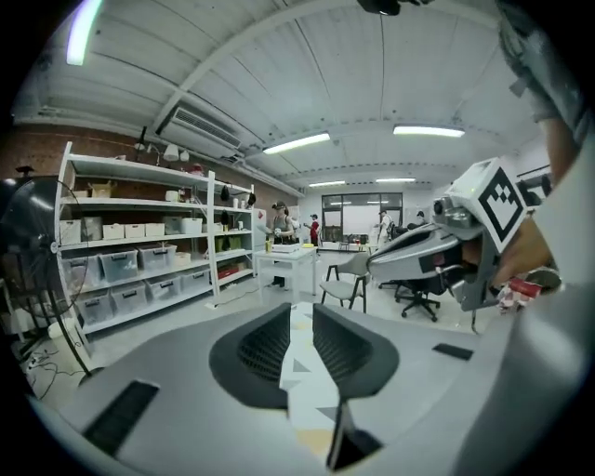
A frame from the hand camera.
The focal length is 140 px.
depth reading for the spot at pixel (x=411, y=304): 149 cm
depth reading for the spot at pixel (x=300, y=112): 177 cm
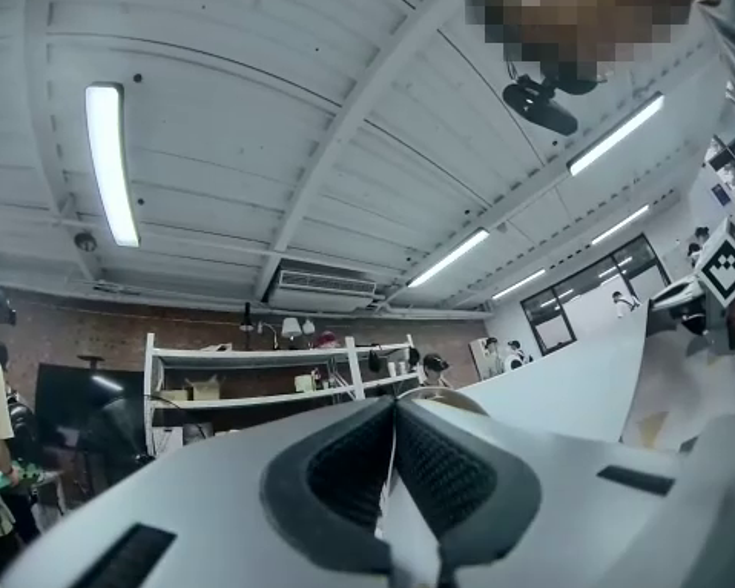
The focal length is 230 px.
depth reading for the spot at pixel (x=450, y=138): 152 cm
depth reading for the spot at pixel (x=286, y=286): 250 cm
